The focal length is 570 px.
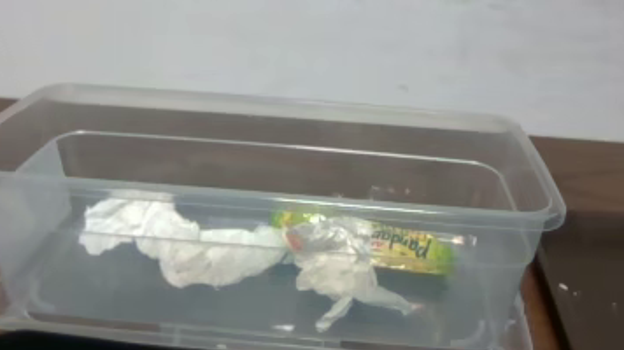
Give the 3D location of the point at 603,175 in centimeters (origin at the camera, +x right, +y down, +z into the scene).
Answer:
(27.9, 0.1, 53.4)

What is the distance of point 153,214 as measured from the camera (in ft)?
0.964

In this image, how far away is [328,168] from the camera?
40.5 cm

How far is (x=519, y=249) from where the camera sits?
0.934 feet

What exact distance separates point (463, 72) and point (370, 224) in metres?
0.359

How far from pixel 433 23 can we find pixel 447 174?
0.777 feet

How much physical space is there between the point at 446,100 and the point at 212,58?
0.250 meters

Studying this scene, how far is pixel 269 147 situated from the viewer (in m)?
0.406

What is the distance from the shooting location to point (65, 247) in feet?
1.053

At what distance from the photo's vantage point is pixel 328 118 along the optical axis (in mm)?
390

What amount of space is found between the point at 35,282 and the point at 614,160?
528 millimetres

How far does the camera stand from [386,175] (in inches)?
15.75

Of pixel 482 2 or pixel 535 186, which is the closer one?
pixel 535 186

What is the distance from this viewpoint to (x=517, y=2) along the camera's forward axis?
0.556 metres

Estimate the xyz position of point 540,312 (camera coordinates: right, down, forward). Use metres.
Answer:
(0.149, 0.089, 0.359)

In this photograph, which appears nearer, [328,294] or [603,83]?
[328,294]

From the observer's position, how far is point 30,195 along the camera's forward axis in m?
0.298

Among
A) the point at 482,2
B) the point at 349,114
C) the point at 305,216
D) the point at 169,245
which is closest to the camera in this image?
the point at 305,216

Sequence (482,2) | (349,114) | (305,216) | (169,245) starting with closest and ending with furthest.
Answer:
1. (305,216)
2. (169,245)
3. (349,114)
4. (482,2)

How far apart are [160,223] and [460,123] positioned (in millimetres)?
202

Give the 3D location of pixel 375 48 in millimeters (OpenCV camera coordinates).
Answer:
(66, -129, 590)

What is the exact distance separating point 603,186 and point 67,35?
1.840 feet

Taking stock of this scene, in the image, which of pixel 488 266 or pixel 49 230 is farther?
pixel 49 230
